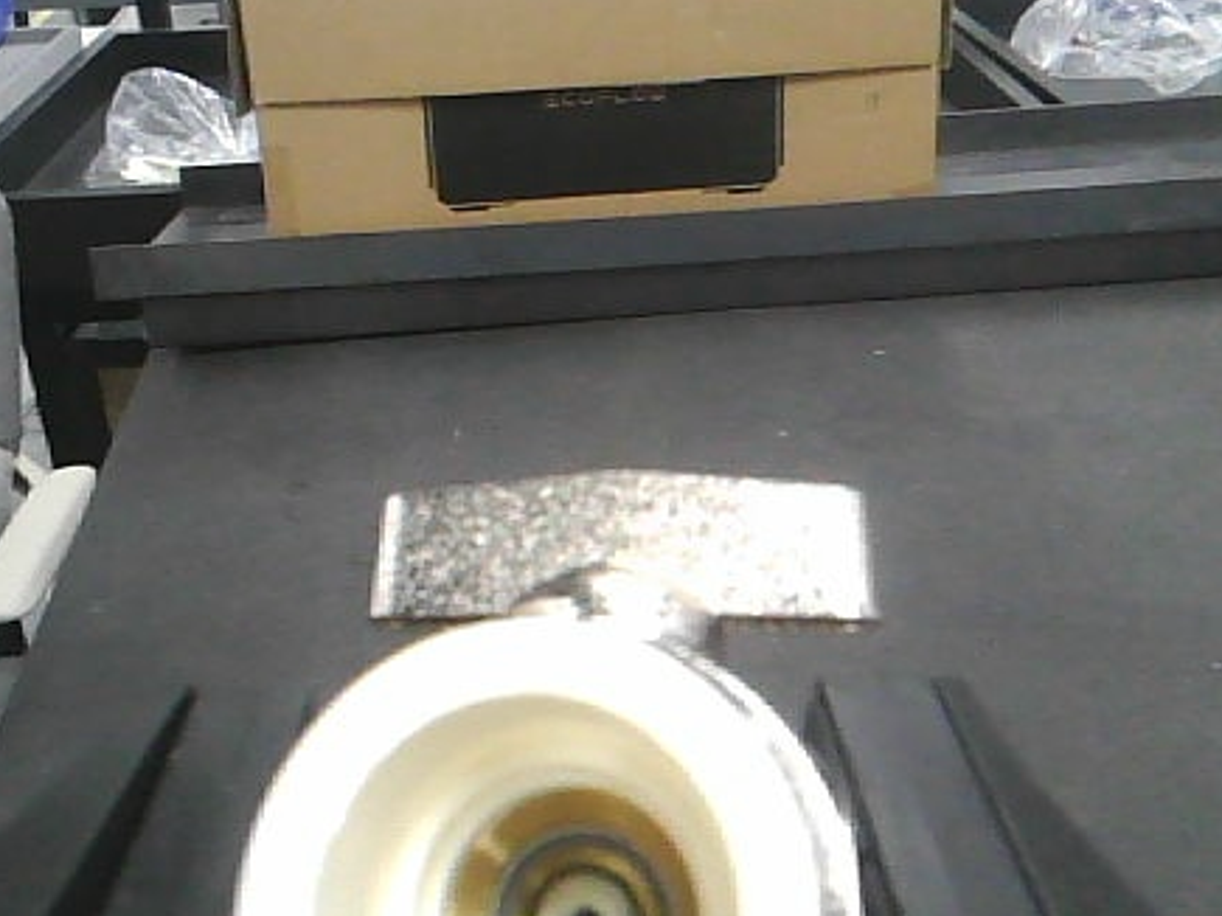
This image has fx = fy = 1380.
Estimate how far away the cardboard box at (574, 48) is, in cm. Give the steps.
True span ≈ 45.0 cm
Opposite edges: (249, 68), (938, 27)
Span in pixels = √((938 - 249)² + (68 - 27)²) = 690 px
Depth = focal length · true span / span in pixels = 1380 · 45.0 / 690 = 90.0 cm
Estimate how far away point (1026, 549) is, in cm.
71.1
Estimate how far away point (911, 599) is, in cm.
67.8
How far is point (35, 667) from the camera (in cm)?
67.4
